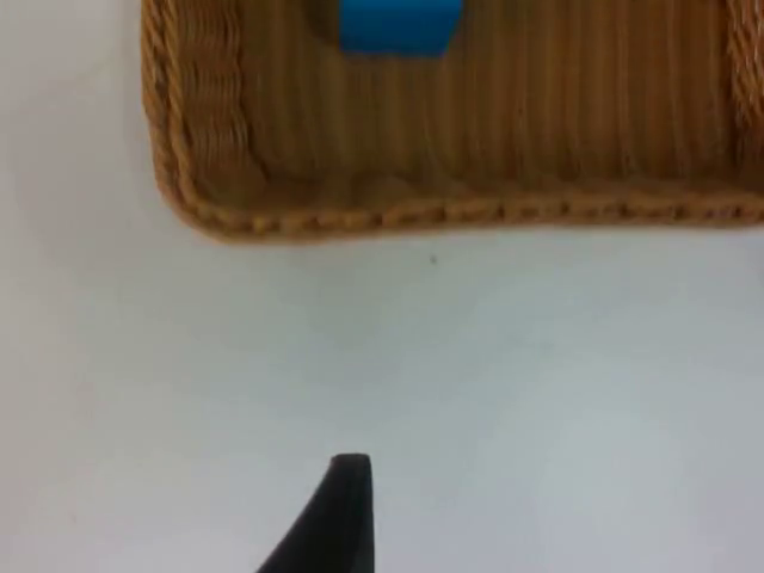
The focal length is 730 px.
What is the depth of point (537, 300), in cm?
36.6
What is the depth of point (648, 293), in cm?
36.8
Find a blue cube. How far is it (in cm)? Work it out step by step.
Position in the image: (399, 25)
Opposite edges: (339, 28), (456, 28)
Apparent span = 456 - 339 = 117 px
Real span: about 5.0 cm
Distance from the camera = focal length * real span / apparent span = 730 * 5.0 / 117 = 31.2 cm
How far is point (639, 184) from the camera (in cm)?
33.3
